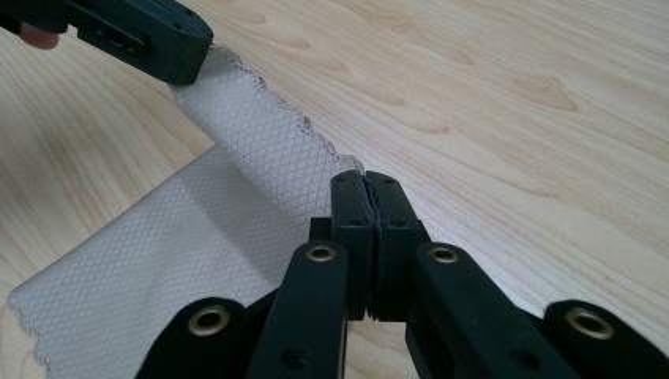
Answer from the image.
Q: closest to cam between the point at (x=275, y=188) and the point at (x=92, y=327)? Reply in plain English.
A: For the point at (x=275, y=188) versus the point at (x=92, y=327), closer to the camera is the point at (x=275, y=188).
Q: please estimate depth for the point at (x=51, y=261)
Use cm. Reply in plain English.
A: The point at (x=51, y=261) has a depth from the camera of 17.4 centimetres.
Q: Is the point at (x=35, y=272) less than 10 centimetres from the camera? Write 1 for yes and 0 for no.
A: 0
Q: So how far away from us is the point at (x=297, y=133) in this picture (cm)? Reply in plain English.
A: Seen from the camera, the point at (x=297, y=133) lies at a depth of 12.0 centimetres.
